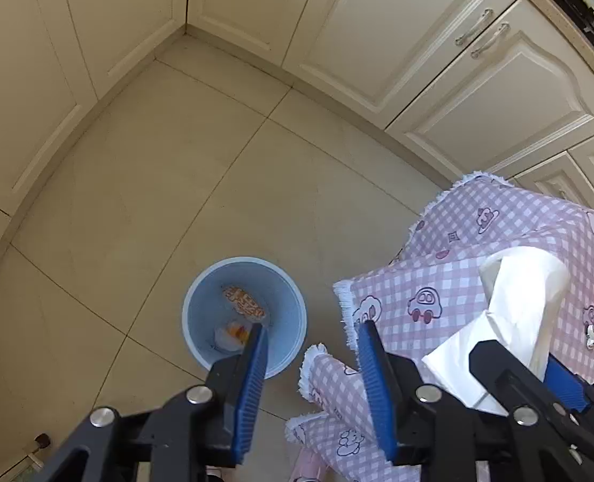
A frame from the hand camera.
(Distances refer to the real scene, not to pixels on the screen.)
The spot at pixel (68, 428) and the spot at pixel (46, 99) are 0.87 m apart.
The spot at pixel (402, 481) and the spot at pixel (429, 150) sit about 0.96 m from each other.
From the lens, the spot at pixel (510, 14) is about 0.47 m away.
In terms of distance to the camera, between the spot at pixel (402, 481) and the spot at pixel (68, 428) the larger belongs to the spot at pixel (68, 428).
Seen from the camera, the spot at pixel (429, 150) lies at a depth of 1.00 m.
Along the camera's viewing axis, the spot at pixel (46, 99) is 0.57 m out.
